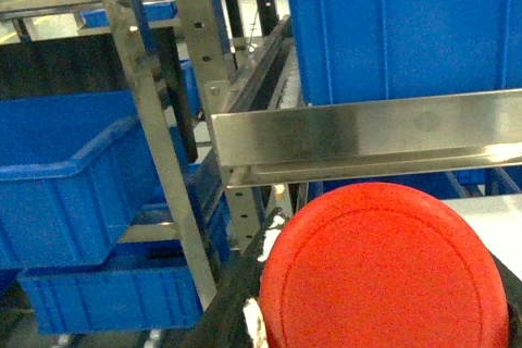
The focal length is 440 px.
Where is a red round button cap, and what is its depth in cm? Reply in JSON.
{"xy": [380, 282], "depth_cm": 6.9}
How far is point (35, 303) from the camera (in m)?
0.99
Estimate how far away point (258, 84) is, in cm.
66.8
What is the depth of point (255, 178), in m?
0.56
